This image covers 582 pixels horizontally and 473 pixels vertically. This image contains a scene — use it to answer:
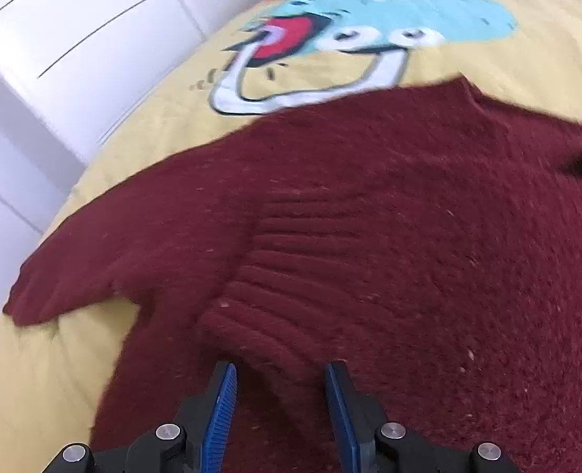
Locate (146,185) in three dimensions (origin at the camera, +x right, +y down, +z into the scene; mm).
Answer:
(-134, -51, 279)

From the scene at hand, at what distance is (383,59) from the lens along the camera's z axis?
27.5 centimetres

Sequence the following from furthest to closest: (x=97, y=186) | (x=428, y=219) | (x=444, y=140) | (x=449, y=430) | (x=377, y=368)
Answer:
(x=97, y=186) → (x=444, y=140) → (x=428, y=219) → (x=377, y=368) → (x=449, y=430)

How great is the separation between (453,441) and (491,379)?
1.03 inches

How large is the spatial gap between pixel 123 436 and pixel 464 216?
0.206 meters

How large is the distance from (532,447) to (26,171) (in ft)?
5.403

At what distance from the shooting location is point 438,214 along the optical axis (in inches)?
5.34

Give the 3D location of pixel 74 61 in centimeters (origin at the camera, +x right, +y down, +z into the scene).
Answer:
(-62.1, -54.9, 69.0)

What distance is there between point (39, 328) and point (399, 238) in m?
0.351

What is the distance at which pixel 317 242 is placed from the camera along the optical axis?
0.505ft

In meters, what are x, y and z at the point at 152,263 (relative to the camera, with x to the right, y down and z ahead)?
(-0.088, 0.015, 0.192)

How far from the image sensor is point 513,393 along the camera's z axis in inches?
3.27

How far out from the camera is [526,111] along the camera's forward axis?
0.519 feet

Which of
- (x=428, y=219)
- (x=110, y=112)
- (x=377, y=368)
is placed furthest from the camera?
(x=110, y=112)

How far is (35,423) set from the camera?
18.2cm

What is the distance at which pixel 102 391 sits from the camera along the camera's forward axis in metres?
0.165

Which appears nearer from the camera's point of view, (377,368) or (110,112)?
(377,368)

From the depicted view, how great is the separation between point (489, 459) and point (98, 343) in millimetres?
237

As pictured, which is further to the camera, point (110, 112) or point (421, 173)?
point (110, 112)

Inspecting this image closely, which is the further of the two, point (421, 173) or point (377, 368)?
point (421, 173)

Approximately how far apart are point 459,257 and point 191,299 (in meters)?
0.131

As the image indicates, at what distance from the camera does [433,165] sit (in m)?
0.151

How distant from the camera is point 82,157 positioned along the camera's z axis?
31.16 inches
